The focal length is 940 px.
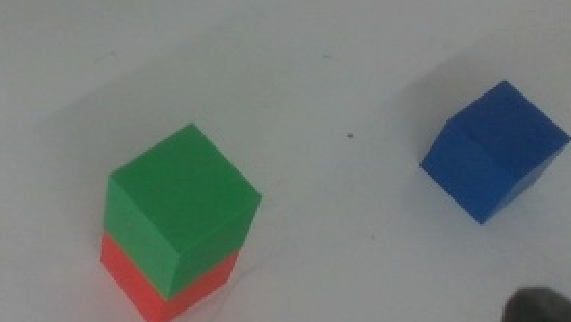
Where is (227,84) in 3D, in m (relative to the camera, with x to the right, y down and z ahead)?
(-0.038, -0.051, 0.618)

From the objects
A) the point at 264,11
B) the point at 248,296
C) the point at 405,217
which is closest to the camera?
the point at 248,296

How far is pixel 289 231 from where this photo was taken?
55.6 centimetres

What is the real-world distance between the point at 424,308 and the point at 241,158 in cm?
14.0

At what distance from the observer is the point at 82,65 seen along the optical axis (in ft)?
1.973

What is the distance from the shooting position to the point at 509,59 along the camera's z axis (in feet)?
2.160

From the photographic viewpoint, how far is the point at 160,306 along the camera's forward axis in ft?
1.528

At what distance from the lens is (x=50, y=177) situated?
1.783 ft

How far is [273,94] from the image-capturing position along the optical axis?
0.618 meters

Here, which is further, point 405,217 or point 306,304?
point 405,217

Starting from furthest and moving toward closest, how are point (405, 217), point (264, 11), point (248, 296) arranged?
point (264, 11), point (405, 217), point (248, 296)

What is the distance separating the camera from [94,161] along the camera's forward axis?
558 millimetres

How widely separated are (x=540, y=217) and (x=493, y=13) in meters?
0.166

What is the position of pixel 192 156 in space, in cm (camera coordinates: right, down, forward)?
(-4.3, -0.2, 42.9)

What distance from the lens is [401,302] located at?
1.771 ft

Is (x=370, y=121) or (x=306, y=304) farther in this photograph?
(x=370, y=121)

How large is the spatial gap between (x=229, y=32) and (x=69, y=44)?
110mm

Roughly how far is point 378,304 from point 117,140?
184 mm

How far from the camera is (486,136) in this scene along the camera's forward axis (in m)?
0.538

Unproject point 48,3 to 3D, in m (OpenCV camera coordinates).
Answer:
(-0.160, -0.107, 0.624)

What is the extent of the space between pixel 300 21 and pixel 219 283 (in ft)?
0.743

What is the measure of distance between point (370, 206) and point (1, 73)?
24.6 centimetres

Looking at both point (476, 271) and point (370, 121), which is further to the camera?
point (370, 121)
